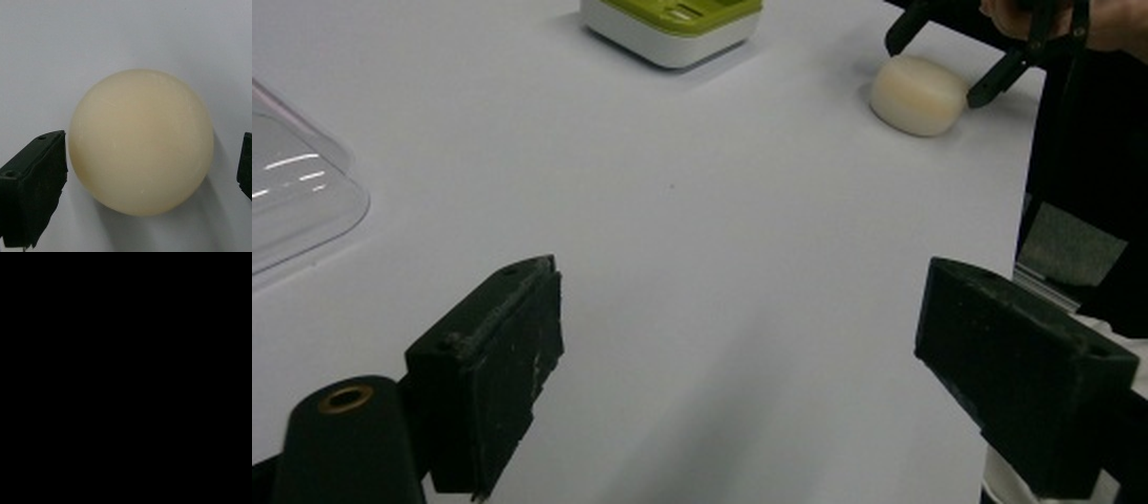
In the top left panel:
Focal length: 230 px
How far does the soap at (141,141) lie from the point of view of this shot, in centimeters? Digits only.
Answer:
9.9
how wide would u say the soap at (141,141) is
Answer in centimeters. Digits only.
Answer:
6.4
